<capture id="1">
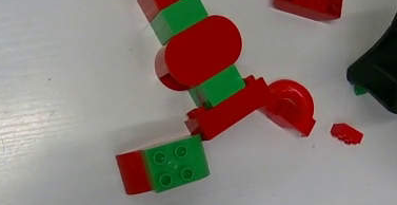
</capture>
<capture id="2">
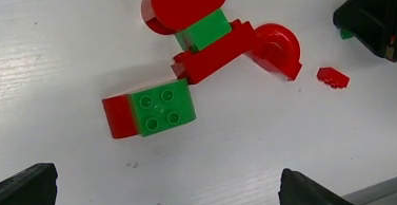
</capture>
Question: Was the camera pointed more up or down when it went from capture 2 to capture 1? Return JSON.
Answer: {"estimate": "up"}

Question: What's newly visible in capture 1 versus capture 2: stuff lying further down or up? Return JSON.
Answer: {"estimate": "up"}

